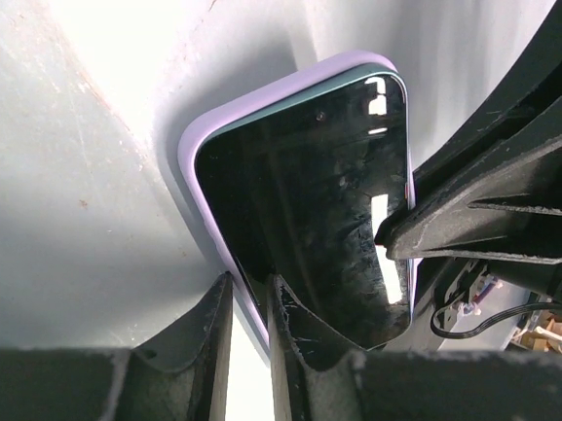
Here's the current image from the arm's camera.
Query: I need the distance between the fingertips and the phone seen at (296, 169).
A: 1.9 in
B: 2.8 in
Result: A: 1.9 in
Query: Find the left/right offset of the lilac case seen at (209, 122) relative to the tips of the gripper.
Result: 0.4 in left
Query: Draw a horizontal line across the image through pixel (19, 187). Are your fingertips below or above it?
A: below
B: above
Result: A: below
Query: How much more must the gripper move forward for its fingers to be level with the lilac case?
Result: 0.7 in
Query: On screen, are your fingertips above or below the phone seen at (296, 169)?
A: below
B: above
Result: A: below
